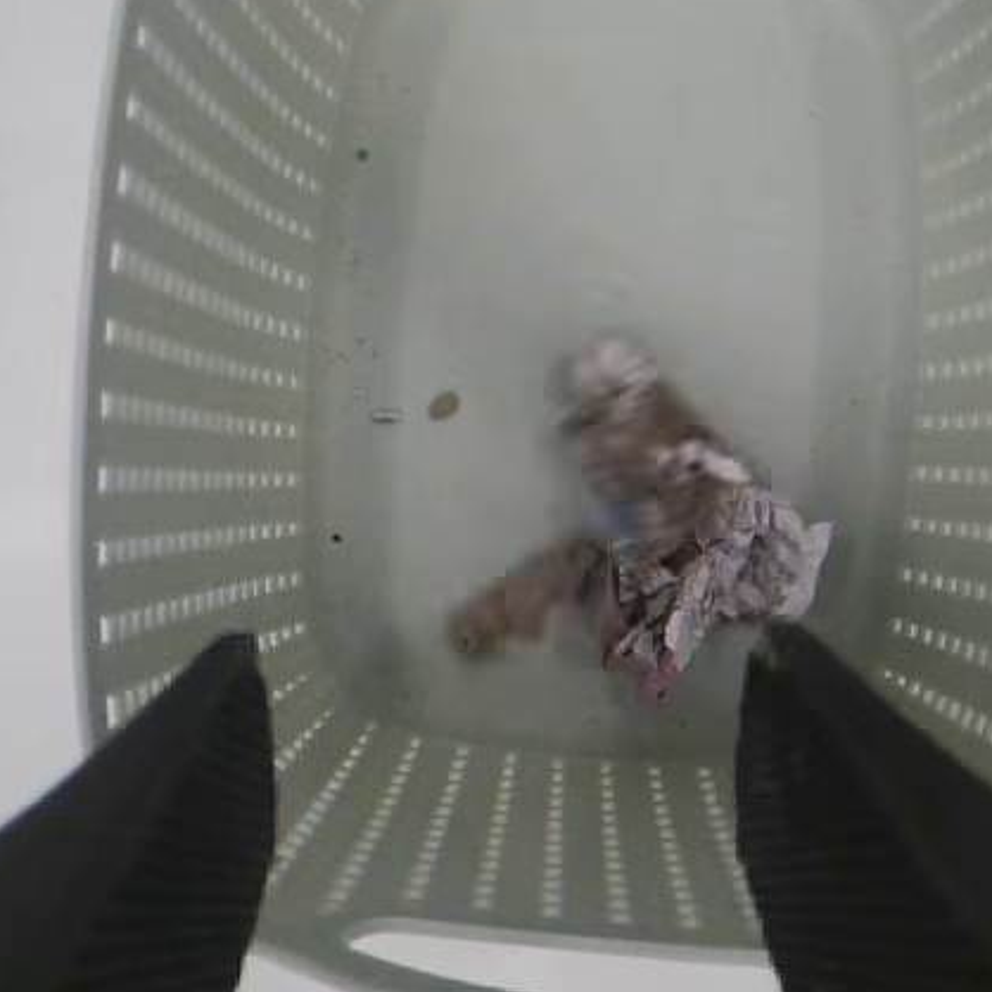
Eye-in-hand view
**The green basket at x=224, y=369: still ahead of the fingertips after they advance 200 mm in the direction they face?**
no

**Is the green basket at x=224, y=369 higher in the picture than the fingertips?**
yes

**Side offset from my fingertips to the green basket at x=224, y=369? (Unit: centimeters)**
left 4.9 cm

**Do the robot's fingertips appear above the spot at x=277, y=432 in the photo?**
no

